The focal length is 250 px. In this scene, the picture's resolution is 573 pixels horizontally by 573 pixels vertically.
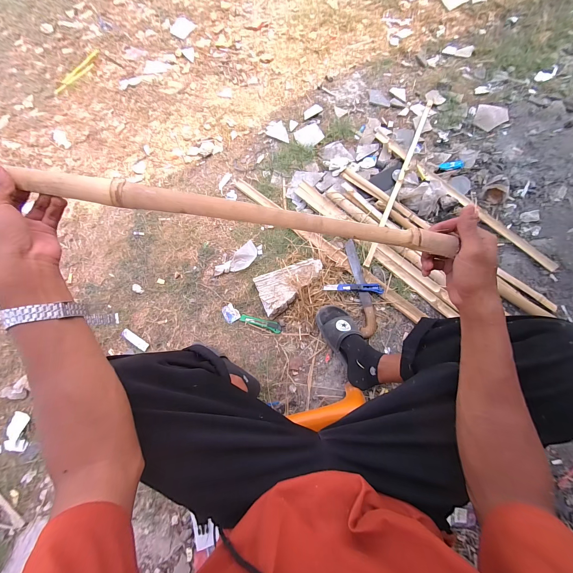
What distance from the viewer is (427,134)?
97.7 centimetres

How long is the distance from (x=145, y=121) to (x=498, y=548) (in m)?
1.591

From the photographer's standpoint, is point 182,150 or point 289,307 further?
point 182,150

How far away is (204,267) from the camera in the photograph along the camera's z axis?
903mm

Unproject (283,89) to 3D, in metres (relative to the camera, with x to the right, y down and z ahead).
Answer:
(-0.015, -0.896, 1.123)

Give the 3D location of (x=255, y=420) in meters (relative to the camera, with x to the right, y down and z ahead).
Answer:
(-0.052, 0.221, 0.406)

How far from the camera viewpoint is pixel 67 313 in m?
0.270

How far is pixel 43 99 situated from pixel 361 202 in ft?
5.145

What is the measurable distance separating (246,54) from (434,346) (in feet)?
4.994

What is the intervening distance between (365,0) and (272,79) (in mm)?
699

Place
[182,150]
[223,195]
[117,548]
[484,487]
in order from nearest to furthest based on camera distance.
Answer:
[117,548], [484,487], [223,195], [182,150]

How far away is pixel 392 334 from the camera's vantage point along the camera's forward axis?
758 millimetres

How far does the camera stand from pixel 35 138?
113.1cm

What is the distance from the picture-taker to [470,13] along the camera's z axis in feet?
3.892

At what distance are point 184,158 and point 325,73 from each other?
743 millimetres

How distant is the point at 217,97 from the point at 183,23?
558mm

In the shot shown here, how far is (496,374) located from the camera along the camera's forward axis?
28.3 centimetres

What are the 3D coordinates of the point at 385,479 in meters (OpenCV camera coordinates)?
(0.151, 0.293, 0.375)

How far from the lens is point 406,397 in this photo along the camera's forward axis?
0.395 m

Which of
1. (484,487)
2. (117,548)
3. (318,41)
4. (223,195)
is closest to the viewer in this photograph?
(117,548)

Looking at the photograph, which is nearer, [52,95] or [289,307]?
[289,307]

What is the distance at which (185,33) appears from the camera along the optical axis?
1266mm

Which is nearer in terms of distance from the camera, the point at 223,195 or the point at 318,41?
the point at 223,195
